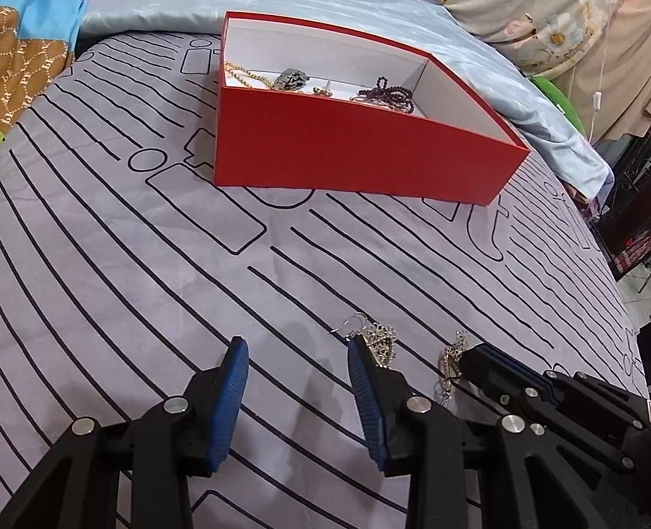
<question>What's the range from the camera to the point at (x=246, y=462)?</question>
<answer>Approximately 11.0 centimetres</answer>
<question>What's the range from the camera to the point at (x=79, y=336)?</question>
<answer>Approximately 11.1 centimetres</answer>
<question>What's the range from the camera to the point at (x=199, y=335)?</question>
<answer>Approximately 13.3 centimetres</answer>
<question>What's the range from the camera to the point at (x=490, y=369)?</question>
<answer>Approximately 14.6 centimetres</answer>
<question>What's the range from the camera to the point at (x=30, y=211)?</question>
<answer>Approximately 12.7 centimetres</answer>
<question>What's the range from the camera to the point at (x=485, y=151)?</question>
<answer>Approximately 19.8 centimetres</answer>
